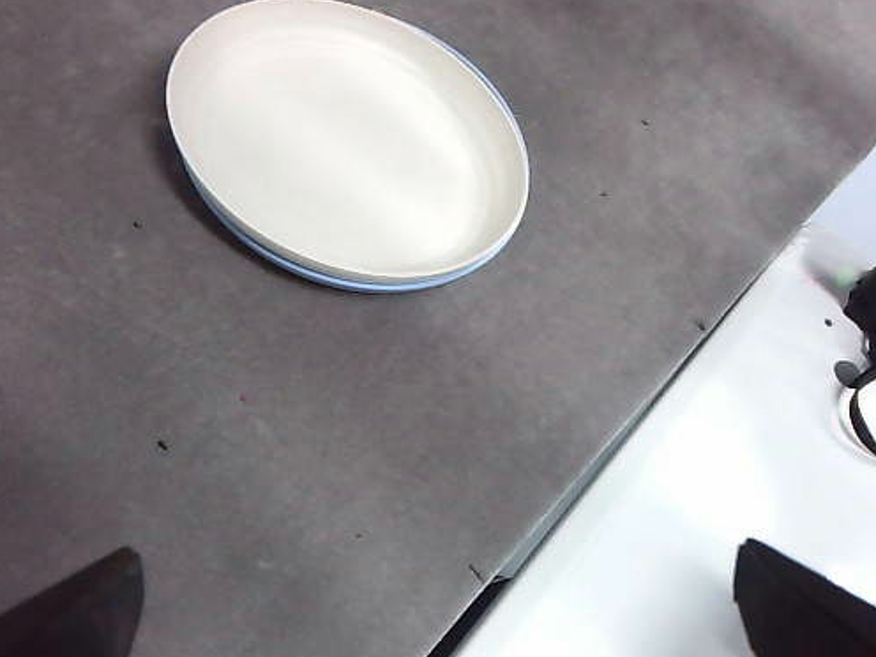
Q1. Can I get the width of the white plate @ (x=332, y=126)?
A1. approximately 20.2 cm

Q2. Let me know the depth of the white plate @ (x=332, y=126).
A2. approximately 47.0 cm

